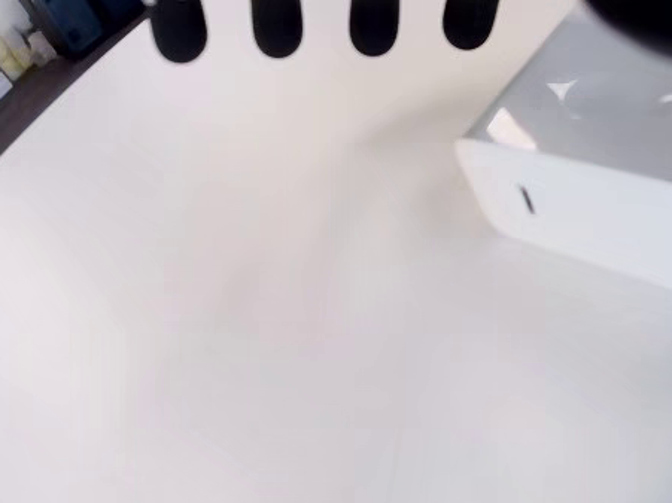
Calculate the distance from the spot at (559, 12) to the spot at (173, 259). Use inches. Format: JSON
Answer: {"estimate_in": 6.1}
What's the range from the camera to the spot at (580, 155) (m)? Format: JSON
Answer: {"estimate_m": 0.098}
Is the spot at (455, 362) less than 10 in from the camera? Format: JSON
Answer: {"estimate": true}
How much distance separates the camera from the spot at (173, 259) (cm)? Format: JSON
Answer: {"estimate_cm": 20.5}
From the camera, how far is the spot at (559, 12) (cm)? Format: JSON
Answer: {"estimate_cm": 18.9}
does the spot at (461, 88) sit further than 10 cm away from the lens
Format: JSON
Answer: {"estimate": true}
